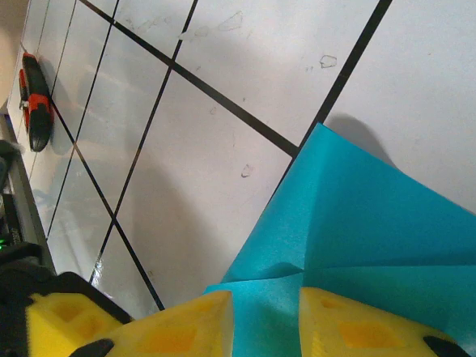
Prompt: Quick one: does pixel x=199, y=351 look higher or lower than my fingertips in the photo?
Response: lower

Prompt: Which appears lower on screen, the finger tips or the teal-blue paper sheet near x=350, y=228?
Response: the finger tips

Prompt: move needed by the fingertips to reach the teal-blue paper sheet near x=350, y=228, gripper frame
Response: 0.023 meters to the right, 0.024 meters up, 0.005 meters forward

